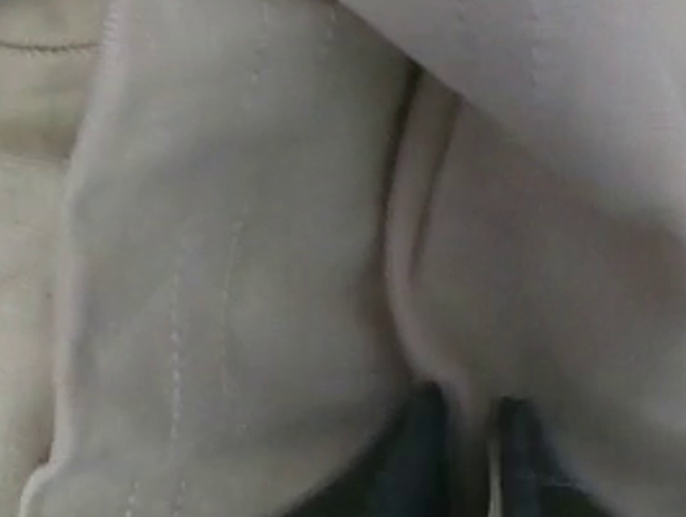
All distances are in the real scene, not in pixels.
How much distance lies between point [409, 81] and point [181, 142], point to point? -> 0.03 meters
What's the range from the camera to point [535, 294]? -> 0.13 meters
How far off is point [389, 397] from whoever took this picture? -> 0.14 meters
Measure point [389, 397] to point [3, 320], straight line. -> 0.05 meters
I'd like to know which is nearer the camera: point [3, 320] or point [111, 1]. -> point [111, 1]
